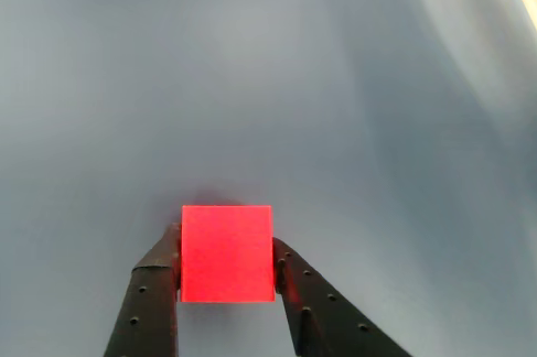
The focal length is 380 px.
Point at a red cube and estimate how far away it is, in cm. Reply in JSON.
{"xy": [226, 240], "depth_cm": 13.6}
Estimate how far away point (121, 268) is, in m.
0.174
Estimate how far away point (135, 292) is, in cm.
10.6
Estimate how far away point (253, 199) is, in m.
0.182
